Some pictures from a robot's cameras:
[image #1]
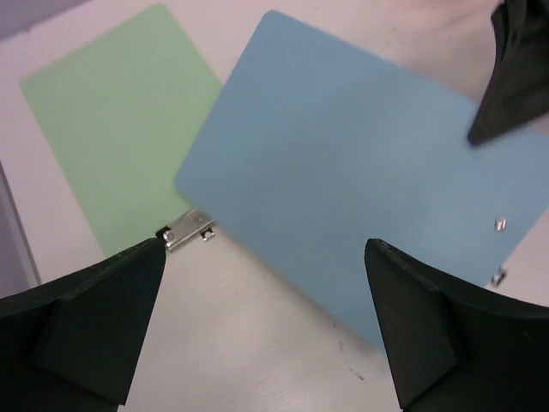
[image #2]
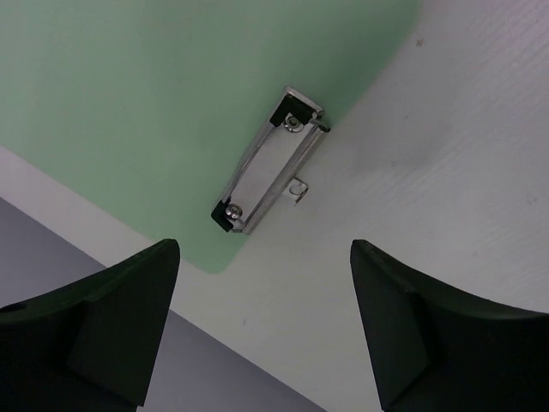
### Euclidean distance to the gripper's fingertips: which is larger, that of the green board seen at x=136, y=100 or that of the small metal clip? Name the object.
The green board.

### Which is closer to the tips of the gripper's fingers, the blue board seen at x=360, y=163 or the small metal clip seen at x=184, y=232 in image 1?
The blue board.

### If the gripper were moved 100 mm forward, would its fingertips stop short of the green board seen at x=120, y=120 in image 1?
Yes.

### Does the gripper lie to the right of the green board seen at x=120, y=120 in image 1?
Yes.

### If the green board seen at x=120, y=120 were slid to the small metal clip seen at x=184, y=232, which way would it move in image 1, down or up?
Down.

